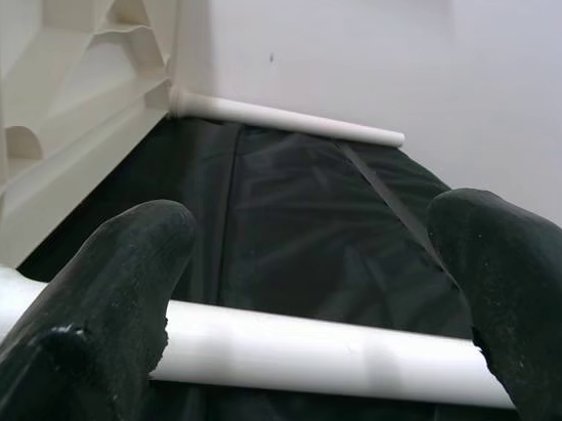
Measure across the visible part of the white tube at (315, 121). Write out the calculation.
Actual size ≈ 36.3 cm
Endpoints: (170, 101), (402, 134)
Apparent size = √((402 - 170)² + (134 - 101)²) = 234 px
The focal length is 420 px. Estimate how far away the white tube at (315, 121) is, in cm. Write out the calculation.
Distance from the camera = focal length · actual size / apparent size = 420 · 36.3 / 234 = 65.2 cm
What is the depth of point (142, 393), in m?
0.071
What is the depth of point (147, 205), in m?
0.090
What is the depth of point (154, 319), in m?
0.076
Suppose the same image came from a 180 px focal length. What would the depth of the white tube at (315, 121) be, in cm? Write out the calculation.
Distance from the camera = focal length · actual size / apparent size = 180 · 36.3 / 234 = 27.9 cm
